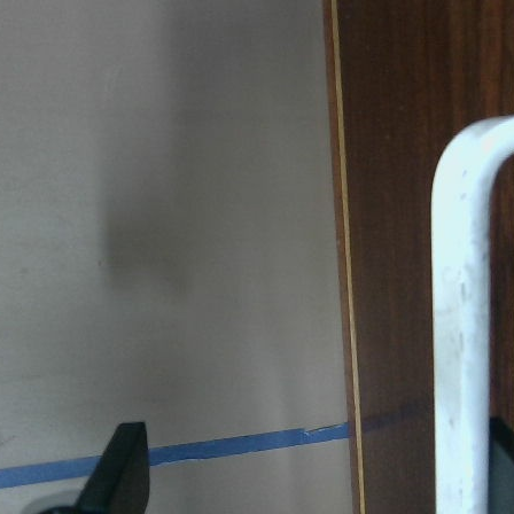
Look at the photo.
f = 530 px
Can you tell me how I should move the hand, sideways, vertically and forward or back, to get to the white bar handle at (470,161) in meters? right: 0.035 m, up: 0.080 m, back: 0.032 m
